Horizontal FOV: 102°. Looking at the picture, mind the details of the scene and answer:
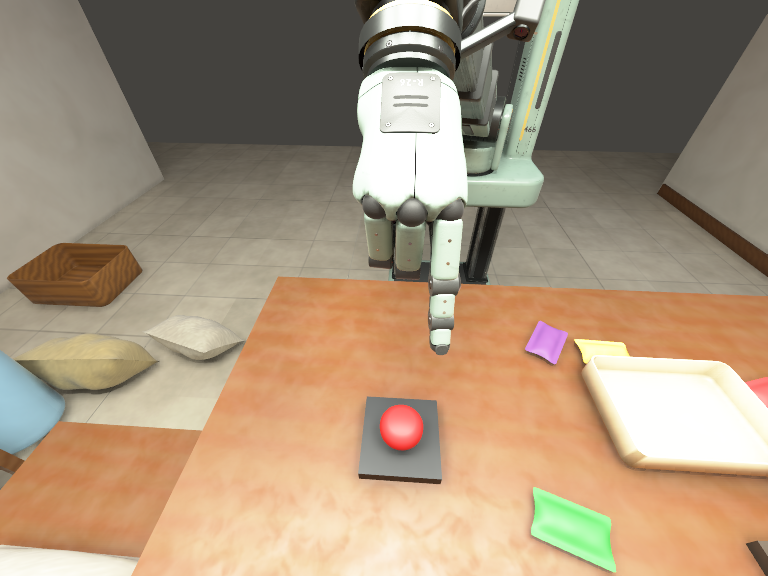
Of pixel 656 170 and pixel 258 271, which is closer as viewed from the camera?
pixel 258 271

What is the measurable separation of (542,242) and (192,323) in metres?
2.16

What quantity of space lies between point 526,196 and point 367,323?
2.016 ft

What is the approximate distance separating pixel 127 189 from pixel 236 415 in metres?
2.99

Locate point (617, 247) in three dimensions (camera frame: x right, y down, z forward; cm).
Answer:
(159.2, -27.6, 212.5)

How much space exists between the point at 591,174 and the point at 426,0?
363.7 centimetres

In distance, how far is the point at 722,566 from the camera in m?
0.36

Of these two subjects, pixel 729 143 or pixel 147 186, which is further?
pixel 147 186

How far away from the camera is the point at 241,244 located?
2.15m

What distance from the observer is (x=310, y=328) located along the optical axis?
0.62m

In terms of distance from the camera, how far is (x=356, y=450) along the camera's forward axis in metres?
0.45

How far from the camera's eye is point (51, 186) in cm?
201.6

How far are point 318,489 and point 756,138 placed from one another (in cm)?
318.5

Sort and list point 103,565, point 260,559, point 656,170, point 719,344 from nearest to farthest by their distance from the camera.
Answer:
point 260,559 → point 103,565 → point 719,344 → point 656,170

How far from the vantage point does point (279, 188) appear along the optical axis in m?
2.82

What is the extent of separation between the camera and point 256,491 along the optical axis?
41.3 cm

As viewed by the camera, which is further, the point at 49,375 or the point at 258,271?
the point at 258,271

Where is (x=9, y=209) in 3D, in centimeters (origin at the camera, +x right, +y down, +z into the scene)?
(-217.0, -45.5, 180.5)

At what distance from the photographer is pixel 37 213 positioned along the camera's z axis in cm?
194.5

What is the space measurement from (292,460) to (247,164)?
11.322ft

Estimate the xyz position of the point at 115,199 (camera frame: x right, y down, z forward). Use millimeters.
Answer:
(-2129, -702, 2470)

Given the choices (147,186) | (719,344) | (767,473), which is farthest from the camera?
(147,186)

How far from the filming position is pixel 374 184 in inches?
6.59
